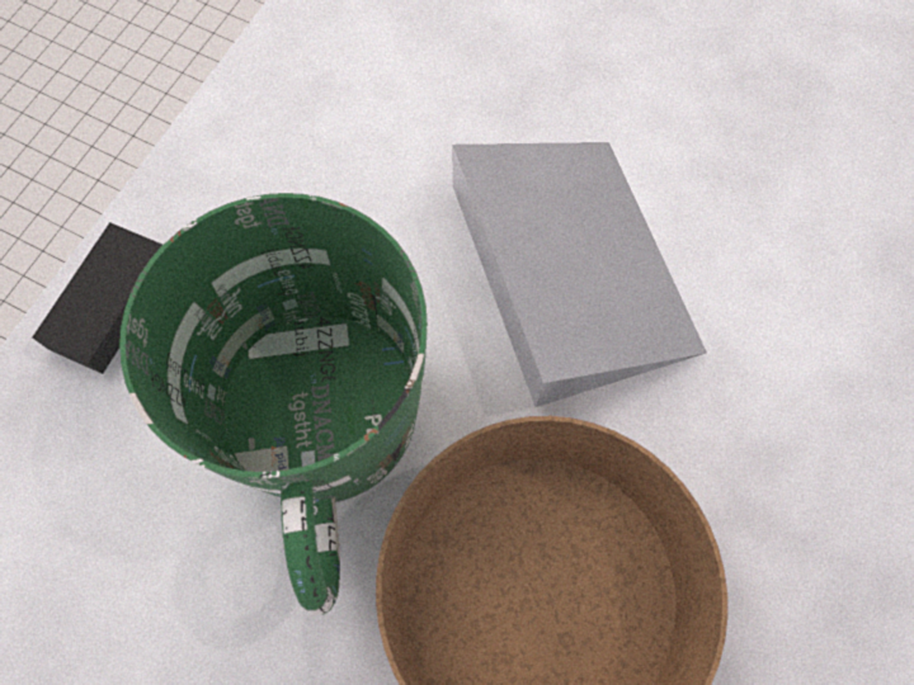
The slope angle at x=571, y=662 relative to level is 0 degrees.
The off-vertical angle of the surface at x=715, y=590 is 6 degrees.
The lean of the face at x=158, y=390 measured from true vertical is 4 degrees.
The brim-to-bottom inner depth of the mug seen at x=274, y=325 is 9 centimetres.
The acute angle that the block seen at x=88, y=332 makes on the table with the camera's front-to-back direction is 24 degrees.
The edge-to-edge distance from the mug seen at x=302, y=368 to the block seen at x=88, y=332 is 5 centimetres.
